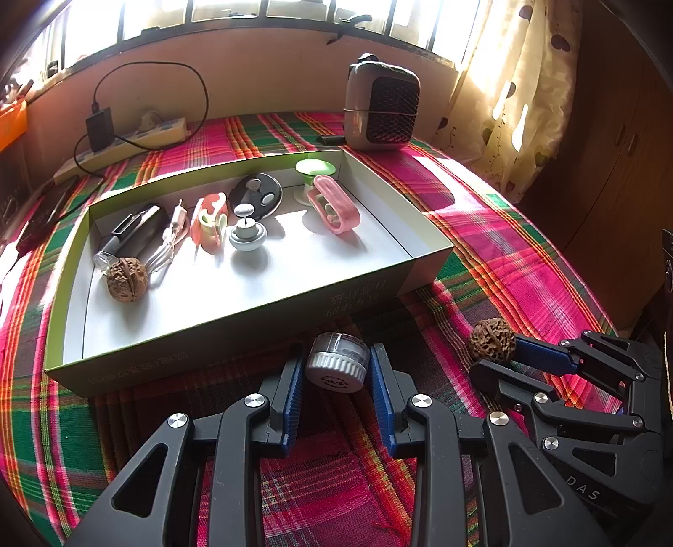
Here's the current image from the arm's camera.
In the image, is the white ribbed lid down or up with respect to the small heater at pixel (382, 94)?
down
In comparison to the white ribbed lid, how is the small heater placed relative to the camera: closer or farther?
farther
width of the white ribbed lid more than 5 centimetres?
no
